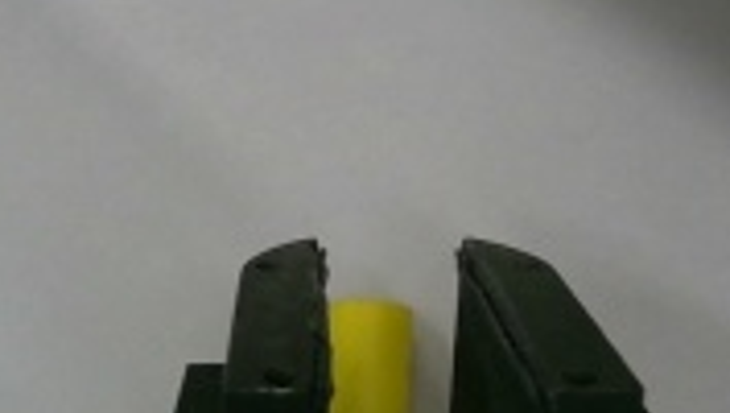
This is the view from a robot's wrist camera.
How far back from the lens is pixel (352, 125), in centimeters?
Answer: 14.1 cm
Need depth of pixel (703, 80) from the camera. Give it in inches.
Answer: 5.5 in
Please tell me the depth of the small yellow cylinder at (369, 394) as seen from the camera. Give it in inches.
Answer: 3.8 in
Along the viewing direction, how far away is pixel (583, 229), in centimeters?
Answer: 13.0 cm
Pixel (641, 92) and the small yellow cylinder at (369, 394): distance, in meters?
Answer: 0.070 m
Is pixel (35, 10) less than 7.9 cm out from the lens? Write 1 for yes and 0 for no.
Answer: 0
